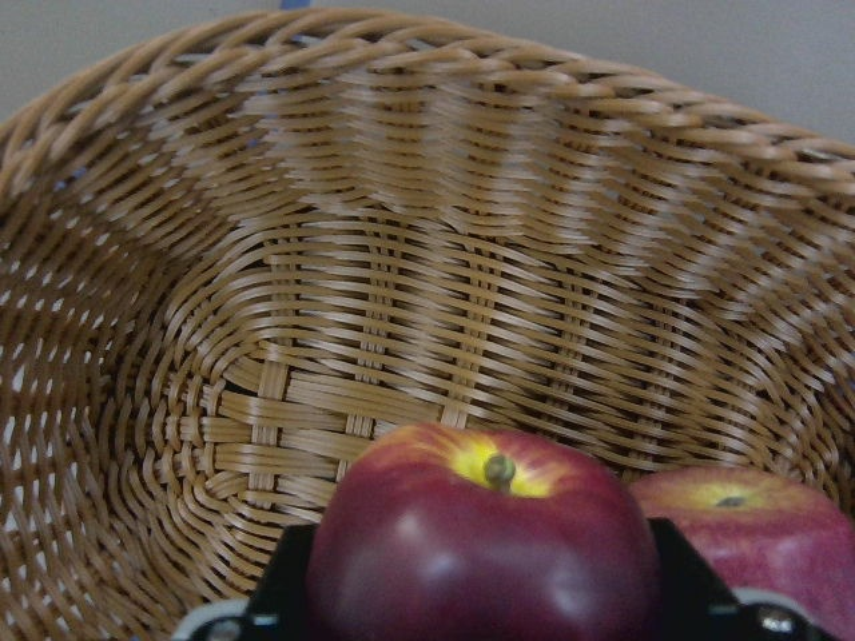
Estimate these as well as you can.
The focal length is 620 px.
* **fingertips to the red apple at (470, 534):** 4.1 centimeters
